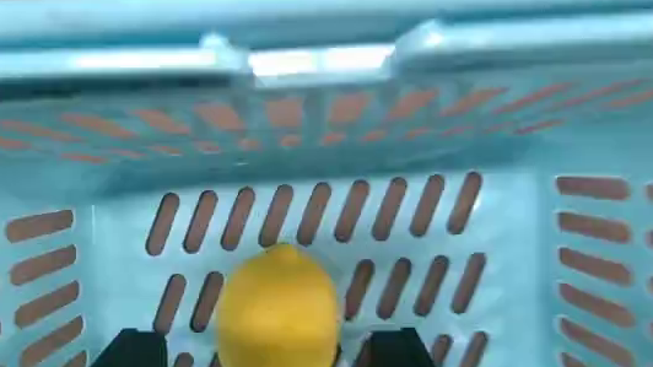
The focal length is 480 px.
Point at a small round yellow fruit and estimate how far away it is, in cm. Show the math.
Position in the image: (279, 333)
Edge pixels: (215, 332), (339, 332)
Span in the image = 339 - 215 = 124 px
Physical span ~ 6.2 cm
Depth = focal length * physical span / span in the image = 480 * 6.2 / 124 = 24.0 cm
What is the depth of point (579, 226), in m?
0.235
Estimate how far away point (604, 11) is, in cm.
9.6
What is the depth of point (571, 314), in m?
0.248
